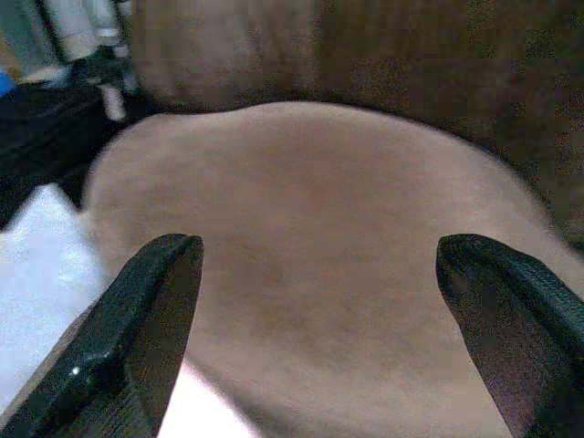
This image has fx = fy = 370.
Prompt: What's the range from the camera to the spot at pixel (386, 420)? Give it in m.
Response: 0.307 meters

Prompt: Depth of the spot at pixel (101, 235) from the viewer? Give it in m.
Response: 0.462 meters

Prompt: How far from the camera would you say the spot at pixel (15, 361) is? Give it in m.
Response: 0.372 meters

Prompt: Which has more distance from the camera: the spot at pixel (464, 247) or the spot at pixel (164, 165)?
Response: the spot at pixel (164, 165)

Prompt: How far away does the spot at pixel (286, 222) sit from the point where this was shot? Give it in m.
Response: 0.407 meters

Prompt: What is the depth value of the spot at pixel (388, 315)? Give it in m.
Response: 0.332 meters

